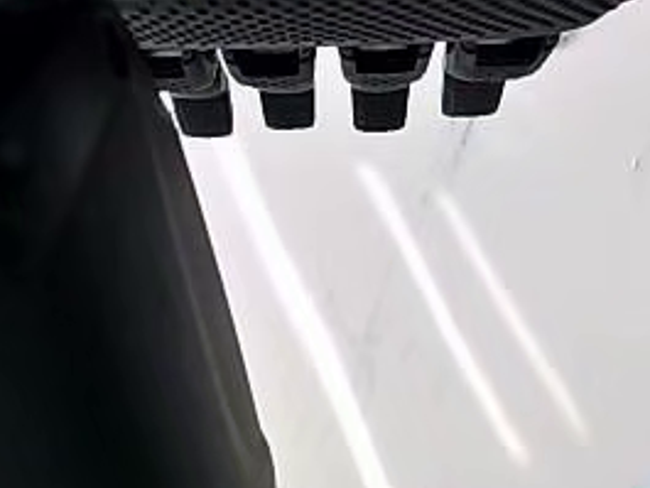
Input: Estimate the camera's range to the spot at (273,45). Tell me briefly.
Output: Roughly 3.8 inches.
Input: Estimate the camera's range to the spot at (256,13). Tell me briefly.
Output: Roughly 3.2 inches.
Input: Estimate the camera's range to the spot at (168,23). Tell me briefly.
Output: Roughly 3.3 inches.
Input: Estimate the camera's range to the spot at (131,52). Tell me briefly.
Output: Roughly 2.4 inches.
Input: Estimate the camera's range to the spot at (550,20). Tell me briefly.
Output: Roughly 3.3 inches.
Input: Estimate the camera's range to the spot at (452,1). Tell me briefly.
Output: Roughly 2.9 inches.
